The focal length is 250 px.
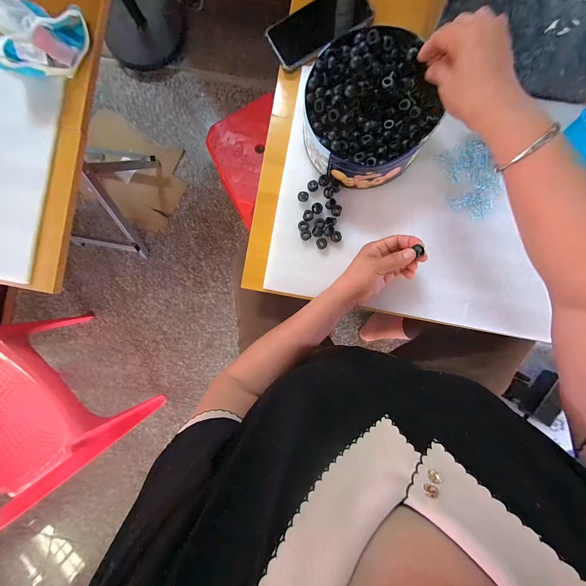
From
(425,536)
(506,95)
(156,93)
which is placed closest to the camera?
(425,536)

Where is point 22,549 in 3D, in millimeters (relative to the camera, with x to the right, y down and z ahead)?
(-1302, 1232, 1188)

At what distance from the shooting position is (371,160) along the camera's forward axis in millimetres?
336

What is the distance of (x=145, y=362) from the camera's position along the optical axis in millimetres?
978

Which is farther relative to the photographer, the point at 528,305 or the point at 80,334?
the point at 80,334

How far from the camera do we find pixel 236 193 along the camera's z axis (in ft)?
2.26

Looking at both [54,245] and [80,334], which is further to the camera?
[80,334]

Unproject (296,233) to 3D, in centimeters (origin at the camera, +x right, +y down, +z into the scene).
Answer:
(0.6, -9.9, 41.2)

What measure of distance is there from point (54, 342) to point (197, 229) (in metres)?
0.79

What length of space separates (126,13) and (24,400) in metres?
1.25

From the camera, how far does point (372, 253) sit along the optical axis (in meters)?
0.36

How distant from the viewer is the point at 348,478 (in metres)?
0.18

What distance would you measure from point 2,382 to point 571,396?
3.953ft

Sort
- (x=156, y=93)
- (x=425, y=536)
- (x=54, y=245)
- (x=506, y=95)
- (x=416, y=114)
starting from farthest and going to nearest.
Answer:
1. (x=156, y=93)
2. (x=54, y=245)
3. (x=416, y=114)
4. (x=506, y=95)
5. (x=425, y=536)

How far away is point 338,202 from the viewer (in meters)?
0.41

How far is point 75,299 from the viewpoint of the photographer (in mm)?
1013

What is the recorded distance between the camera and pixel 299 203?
409 millimetres

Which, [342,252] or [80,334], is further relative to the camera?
[80,334]

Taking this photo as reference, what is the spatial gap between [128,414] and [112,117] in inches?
43.10

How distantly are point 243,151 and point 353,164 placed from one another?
1.367ft

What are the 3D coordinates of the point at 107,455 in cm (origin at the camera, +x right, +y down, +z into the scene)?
(-73.1, 64.2, 97.4)

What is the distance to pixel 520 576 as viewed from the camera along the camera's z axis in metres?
0.13

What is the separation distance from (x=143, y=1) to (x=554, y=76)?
1155 millimetres
